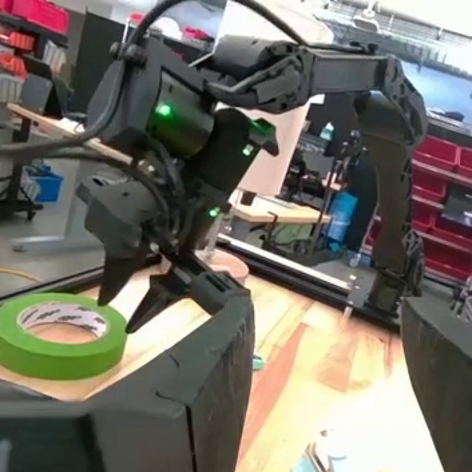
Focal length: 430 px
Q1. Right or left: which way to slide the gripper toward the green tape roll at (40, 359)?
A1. left

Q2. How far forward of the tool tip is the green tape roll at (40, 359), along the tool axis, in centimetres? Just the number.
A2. 21.5

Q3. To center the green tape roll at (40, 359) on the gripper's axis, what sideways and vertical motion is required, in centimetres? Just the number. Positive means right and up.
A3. (-22.6, -16.2)

